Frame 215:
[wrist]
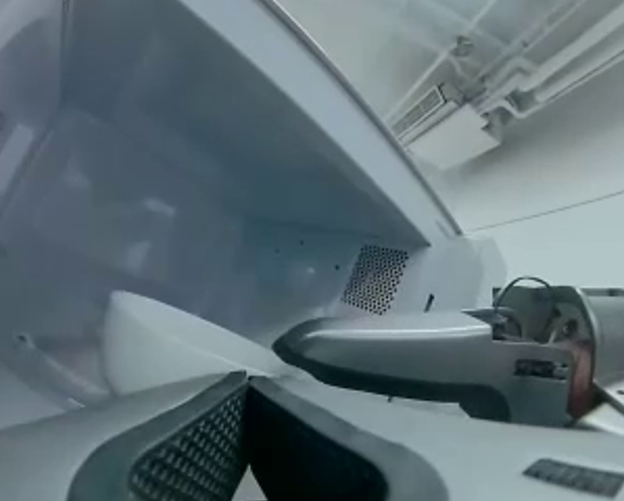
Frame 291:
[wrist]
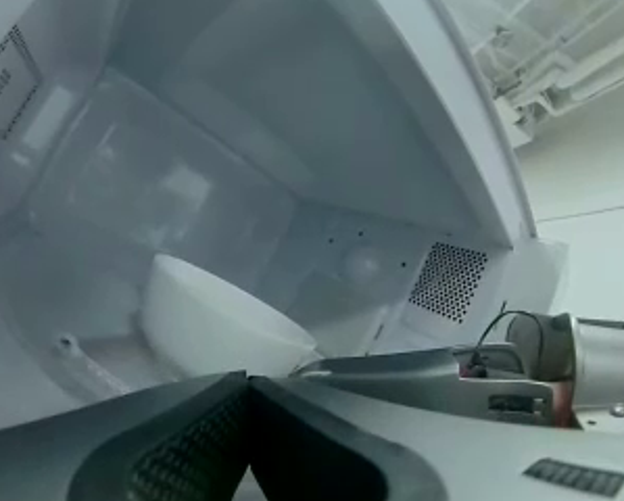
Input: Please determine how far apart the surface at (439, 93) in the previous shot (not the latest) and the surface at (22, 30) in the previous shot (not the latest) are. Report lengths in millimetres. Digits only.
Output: 3029
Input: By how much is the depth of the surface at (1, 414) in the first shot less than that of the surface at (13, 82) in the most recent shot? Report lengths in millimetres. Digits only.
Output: 32
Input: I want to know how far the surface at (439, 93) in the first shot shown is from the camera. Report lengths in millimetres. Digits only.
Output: 2521
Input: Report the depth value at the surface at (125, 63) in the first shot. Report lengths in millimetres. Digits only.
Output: 147
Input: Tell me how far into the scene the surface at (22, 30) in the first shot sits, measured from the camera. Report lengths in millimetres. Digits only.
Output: 71
